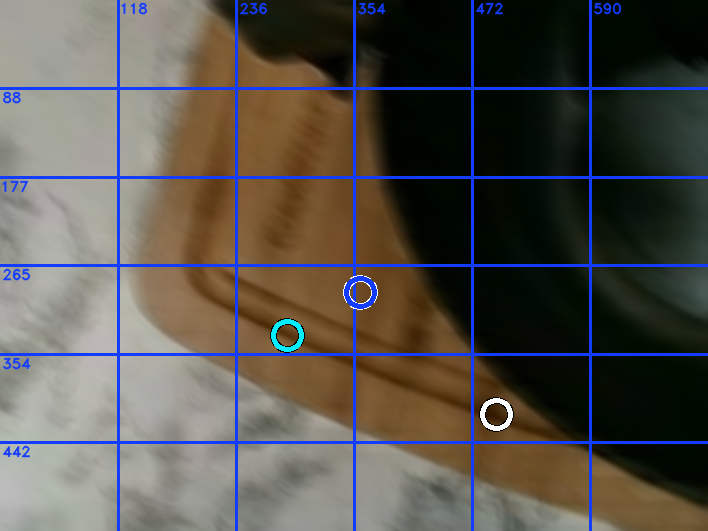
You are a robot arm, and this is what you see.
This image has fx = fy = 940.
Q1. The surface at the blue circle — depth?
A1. ~0.250 m

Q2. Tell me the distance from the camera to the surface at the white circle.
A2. ~0.239 m

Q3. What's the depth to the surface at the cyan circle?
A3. ~0.252 m

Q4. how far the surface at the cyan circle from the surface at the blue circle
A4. ~0.023 m

